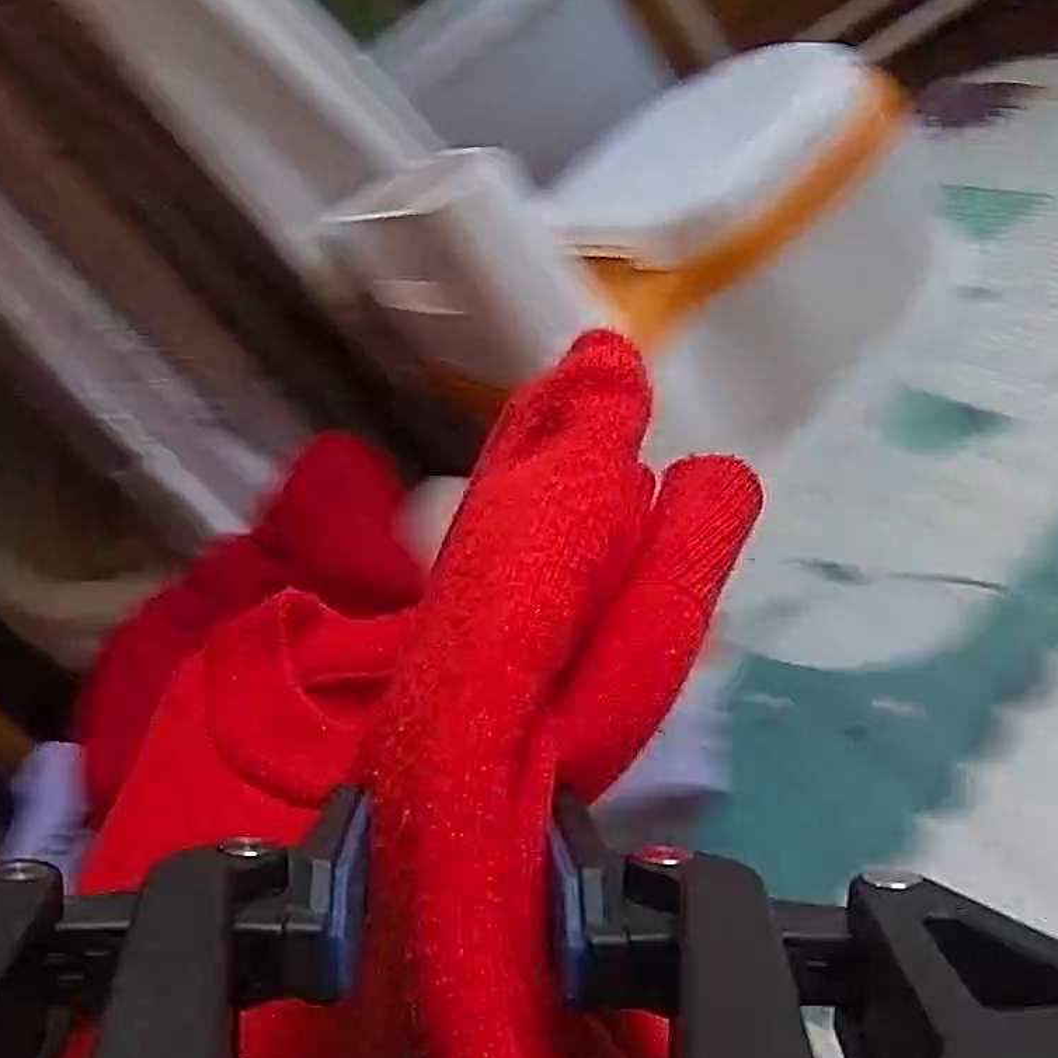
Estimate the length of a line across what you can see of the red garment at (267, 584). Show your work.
Actual size ≈ 20.4 cm
Edge pixels: (77, 714), (403, 493)
Size in the image = √((403 - 77)² + (714 - 493)²) = 394 px
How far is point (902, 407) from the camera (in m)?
0.64
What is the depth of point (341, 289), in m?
0.73
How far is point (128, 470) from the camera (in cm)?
70.4
